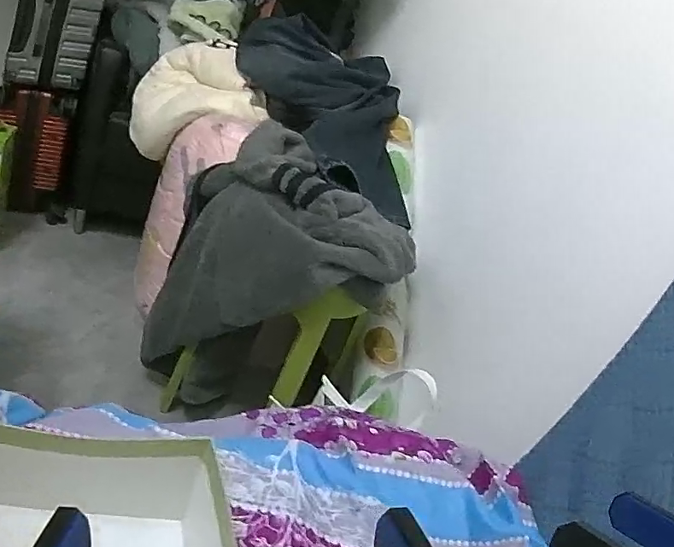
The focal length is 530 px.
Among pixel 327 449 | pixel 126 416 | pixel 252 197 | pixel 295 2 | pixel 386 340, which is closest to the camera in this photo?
pixel 126 416

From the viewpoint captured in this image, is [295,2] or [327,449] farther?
[295,2]

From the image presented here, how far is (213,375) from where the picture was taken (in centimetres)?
102.8

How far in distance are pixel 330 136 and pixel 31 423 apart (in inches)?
32.77

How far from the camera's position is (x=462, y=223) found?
98.6 cm

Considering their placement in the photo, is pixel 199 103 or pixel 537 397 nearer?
pixel 537 397

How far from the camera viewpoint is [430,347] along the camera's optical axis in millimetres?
995

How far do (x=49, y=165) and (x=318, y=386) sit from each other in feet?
3.736

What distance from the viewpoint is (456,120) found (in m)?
1.057

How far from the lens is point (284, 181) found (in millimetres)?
847

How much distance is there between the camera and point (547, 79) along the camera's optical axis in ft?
2.722

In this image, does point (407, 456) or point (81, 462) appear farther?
point (407, 456)

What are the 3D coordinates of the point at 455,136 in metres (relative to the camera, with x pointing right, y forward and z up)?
(0.251, 1.052, 0.289)

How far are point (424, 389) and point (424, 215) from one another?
1.404ft

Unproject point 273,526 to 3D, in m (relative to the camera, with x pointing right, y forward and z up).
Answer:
(-0.050, 0.411, -0.216)

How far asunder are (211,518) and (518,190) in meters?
0.743

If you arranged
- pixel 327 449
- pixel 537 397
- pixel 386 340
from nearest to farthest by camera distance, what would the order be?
pixel 327 449, pixel 537 397, pixel 386 340

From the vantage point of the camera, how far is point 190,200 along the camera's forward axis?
97.5 centimetres

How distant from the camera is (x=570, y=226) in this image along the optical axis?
747 millimetres

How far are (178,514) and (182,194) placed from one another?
848 mm

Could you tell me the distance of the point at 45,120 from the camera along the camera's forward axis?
1.369 metres

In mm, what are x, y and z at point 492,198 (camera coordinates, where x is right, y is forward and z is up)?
(282, 918, 142)

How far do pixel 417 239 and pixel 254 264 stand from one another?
0.416 metres
